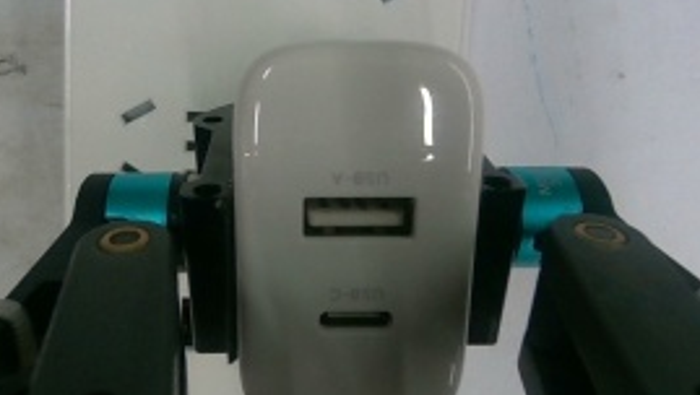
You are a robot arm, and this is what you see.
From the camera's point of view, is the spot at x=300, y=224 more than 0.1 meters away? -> No
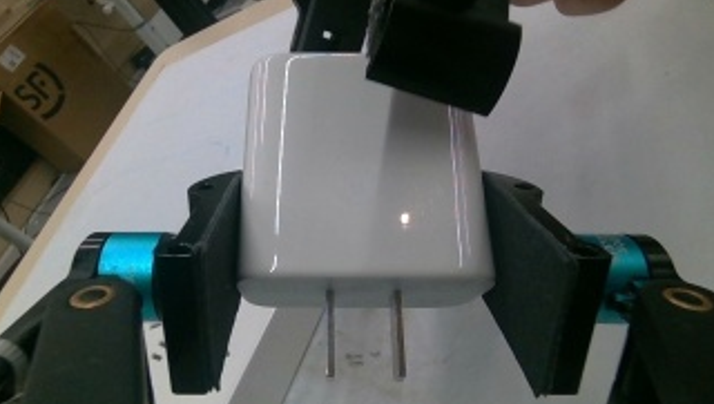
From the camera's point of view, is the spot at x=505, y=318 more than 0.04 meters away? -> Yes
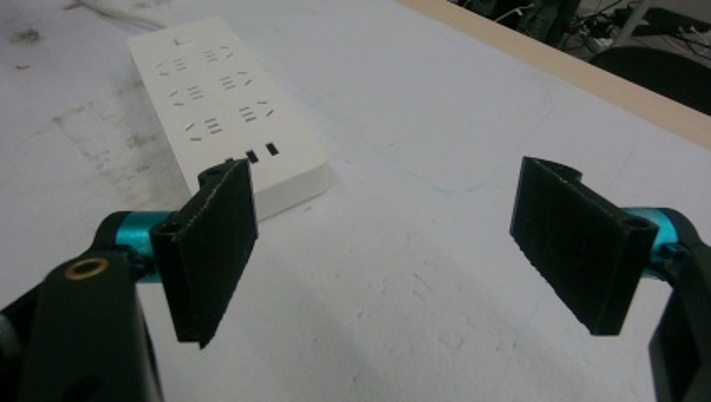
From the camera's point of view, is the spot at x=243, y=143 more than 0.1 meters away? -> Yes
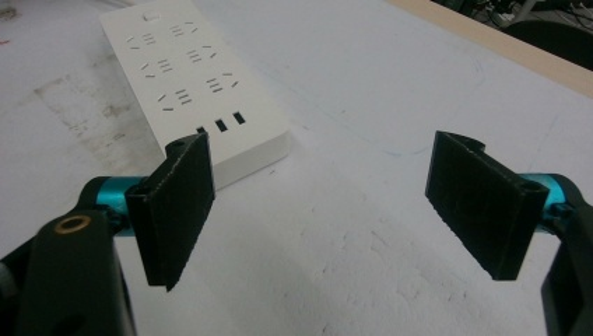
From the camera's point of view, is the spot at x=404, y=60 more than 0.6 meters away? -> No
